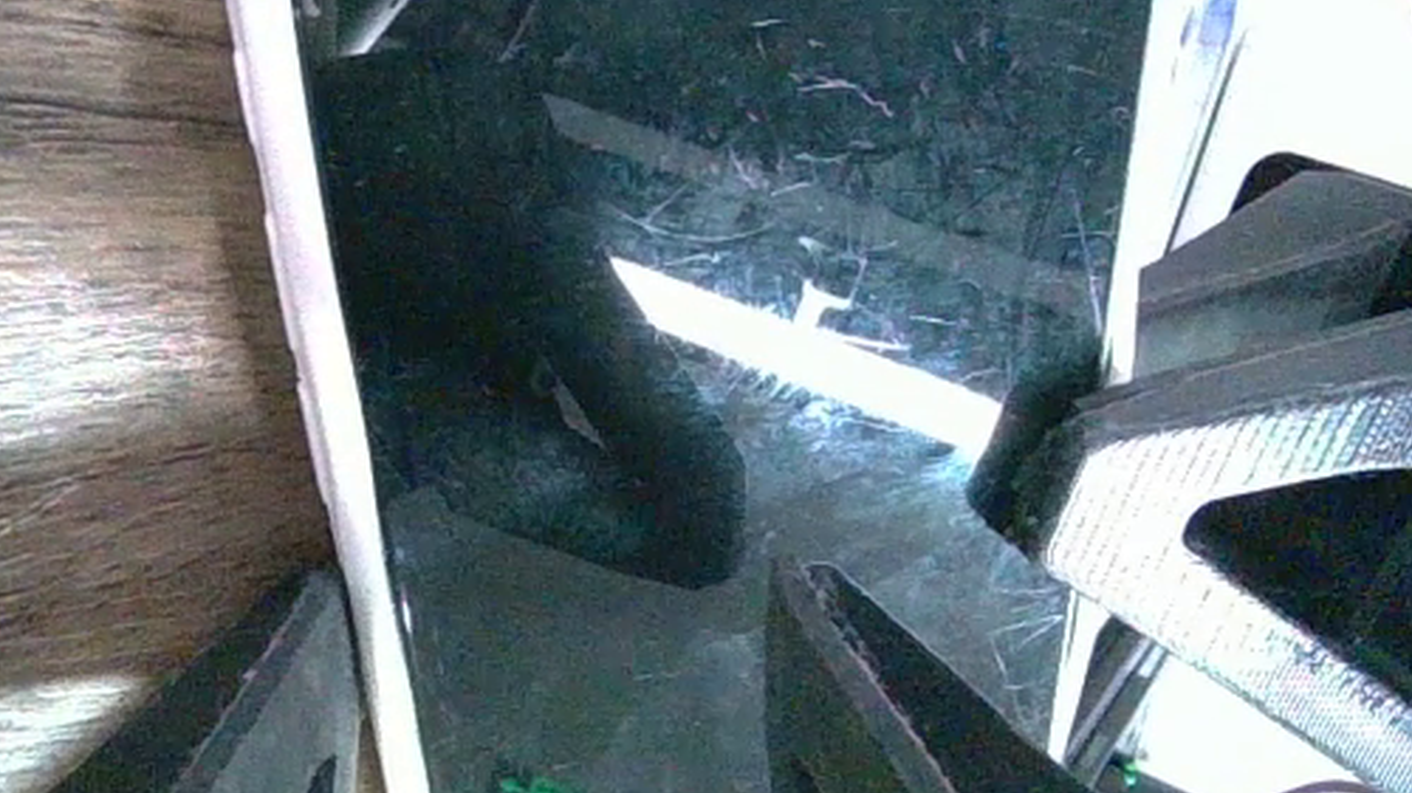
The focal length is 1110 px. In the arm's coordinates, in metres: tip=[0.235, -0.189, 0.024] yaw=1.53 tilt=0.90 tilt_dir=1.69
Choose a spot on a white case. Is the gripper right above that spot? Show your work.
White case: pixel (286, 255)
Going straight down, the gripper lands at: (544, 627)
Error right in the picture ≈ -0.016 m
Error up in the picture ≈ 0.036 m
Picture right, in the arm's axes = (cos(yaw), sin(yaw)) = (cos(1.53), sin(1.53)) = (0.041, 0.999)
Picture up, in the arm's axes = (-sin(yaw), cos(yaw)) = (-0.999, 0.041)
Move = error right × picture right + error up × picture up = -0.016 × (0.041, 0.999) + 0.036 × (-0.999, 0.041) = (-0.037, -0.015) m
Goal = tip + move = (0.235, -0.189) + (-0.037, -0.015) = (0.198, -0.204) m
Length of the move = √((-0.037)² + (-0.015)²) = 0.040 m
Lined up (within 0.02 m)? 0.040 ≥ 0.02, so no
